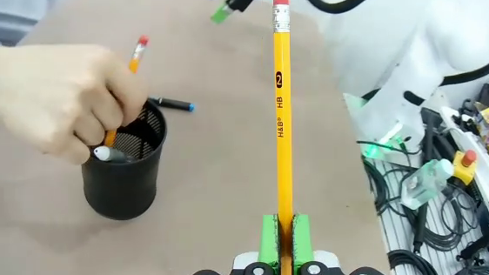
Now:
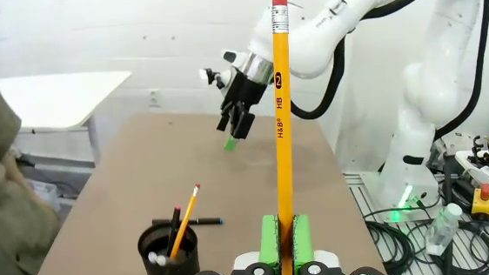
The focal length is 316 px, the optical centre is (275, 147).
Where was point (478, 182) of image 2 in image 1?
[460, 145]
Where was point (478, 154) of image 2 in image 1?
[463, 117]
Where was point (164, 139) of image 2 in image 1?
out of view
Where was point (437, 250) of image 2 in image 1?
[411, 203]
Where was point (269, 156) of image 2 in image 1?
[258, 43]
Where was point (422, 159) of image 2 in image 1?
[422, 101]
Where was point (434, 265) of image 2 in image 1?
[406, 219]
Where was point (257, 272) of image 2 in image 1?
on the gripper
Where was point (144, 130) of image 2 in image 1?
out of view
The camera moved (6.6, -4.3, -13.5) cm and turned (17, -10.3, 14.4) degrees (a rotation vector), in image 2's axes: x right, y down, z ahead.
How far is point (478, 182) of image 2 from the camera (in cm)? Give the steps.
In image 1: (460, 145)
Lens distortion: too large to triangulate
Depth by eye ≈ 88.5 cm
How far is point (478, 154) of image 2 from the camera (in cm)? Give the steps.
In image 1: (463, 117)
Lens distortion: too large to triangulate
Depth by eye ≈ 98.4 cm
